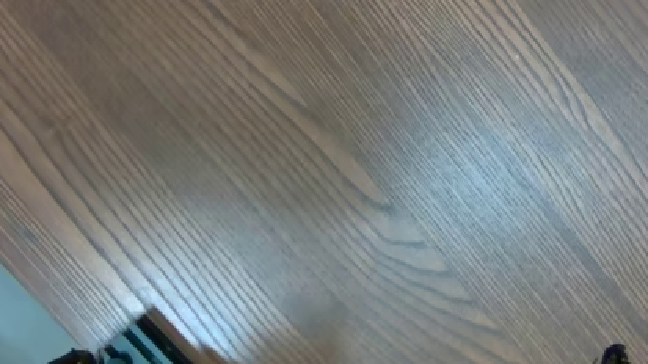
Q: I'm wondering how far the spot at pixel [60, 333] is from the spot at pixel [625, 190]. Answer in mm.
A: About 456 mm, straight-line.
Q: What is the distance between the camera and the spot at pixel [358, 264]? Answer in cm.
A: Somewhere near 39.1 cm.
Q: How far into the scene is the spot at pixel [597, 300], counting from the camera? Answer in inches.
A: Depth: 15.0 in.
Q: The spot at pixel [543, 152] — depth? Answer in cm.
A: It's roughly 37.2 cm from the lens.
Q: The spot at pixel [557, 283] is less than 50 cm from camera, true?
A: Yes
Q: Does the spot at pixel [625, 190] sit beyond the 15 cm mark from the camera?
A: Yes
